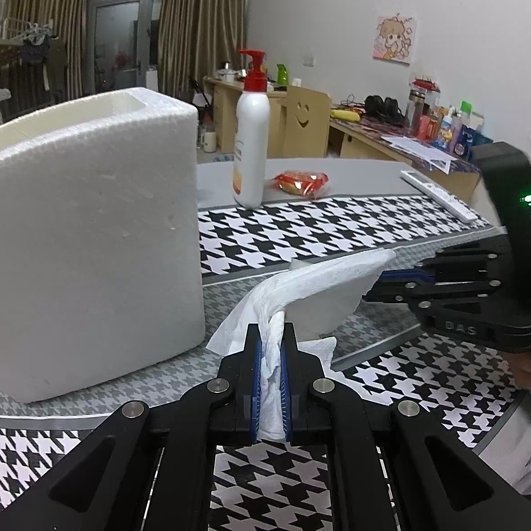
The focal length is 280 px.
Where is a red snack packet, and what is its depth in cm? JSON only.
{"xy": [303, 184], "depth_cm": 38.1}
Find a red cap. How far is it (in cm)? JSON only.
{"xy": [255, 82], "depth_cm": 26.6}
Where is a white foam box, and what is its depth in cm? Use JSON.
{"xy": [56, 235], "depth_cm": 8.8}
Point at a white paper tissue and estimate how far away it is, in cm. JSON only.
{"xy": [311, 288], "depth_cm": 12.1}
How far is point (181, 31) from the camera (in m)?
2.381
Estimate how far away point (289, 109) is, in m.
1.192
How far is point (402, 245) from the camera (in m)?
0.324
